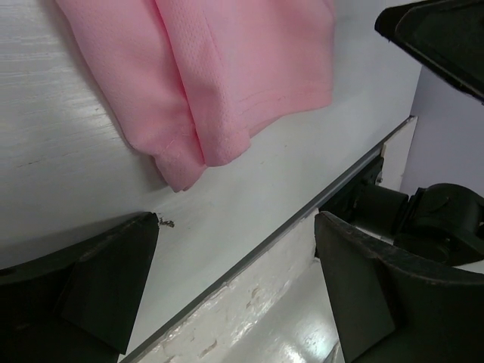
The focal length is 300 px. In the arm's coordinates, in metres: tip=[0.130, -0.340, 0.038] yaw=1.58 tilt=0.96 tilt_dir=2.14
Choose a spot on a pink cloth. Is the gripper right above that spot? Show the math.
Pink cloth: at (195, 75)
Where the gripper would land: (191, 199)
Error right in the image ≈ -0.006 m
Error up in the image ≈ 0.067 m
Image right, in the arm's axes = (cos(yaw), sin(yaw)) = (cos(1.58), sin(1.58)) = (-0.009, 1.000)
Image up, in the arm's axes = (-sin(yaw), cos(yaw)) = (-1.000, -0.009)
Move = error right × image right + error up × image up = -0.006 × (-0.009, 1.000) + 0.067 × (-1.000, -0.009) = (-0.067, -0.007) m
Target = tip + move = (0.130, -0.340) + (-0.067, -0.007) = (0.063, -0.347) m
Length of the move = √((-0.067)² + (-0.007)²) = 0.067 m
Lined up (within 0.02 m)? 0.067 ≥ 0.02, so no
